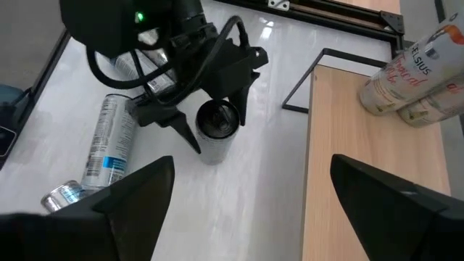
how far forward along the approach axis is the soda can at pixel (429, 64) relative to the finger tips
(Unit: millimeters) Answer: 148 mm
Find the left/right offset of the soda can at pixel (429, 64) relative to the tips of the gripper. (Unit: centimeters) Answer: 18.8 cm to the right
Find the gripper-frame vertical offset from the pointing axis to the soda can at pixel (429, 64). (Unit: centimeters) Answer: 3.5 cm up
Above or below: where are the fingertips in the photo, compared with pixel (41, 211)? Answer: above
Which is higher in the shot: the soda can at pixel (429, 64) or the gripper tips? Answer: the soda can at pixel (429, 64)
